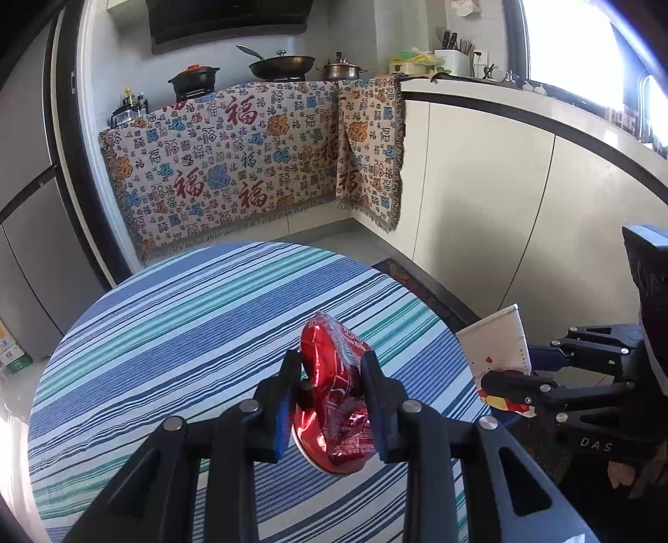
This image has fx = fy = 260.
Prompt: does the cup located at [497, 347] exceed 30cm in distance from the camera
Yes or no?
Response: No

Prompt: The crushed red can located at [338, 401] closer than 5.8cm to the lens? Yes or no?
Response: No

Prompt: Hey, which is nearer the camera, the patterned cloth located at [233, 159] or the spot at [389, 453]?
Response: Closer: the spot at [389, 453]

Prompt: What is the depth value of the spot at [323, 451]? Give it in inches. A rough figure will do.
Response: Around 4in.

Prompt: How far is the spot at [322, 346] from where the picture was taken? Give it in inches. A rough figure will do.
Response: About 4in from the camera.

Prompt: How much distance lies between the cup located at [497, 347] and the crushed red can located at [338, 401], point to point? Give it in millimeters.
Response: 117mm or so.

